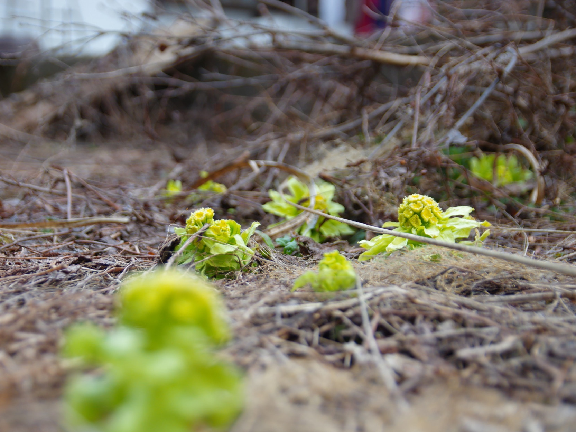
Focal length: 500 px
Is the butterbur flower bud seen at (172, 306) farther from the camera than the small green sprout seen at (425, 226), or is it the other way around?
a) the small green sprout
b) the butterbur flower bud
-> a)
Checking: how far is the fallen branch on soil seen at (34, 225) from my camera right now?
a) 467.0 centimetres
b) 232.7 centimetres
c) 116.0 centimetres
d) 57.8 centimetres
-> d)
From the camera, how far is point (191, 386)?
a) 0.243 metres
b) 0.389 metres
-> a)
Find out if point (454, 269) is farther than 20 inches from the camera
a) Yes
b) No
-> b)
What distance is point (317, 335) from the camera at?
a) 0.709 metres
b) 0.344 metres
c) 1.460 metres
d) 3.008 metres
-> b)
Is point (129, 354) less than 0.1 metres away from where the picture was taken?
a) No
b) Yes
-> a)
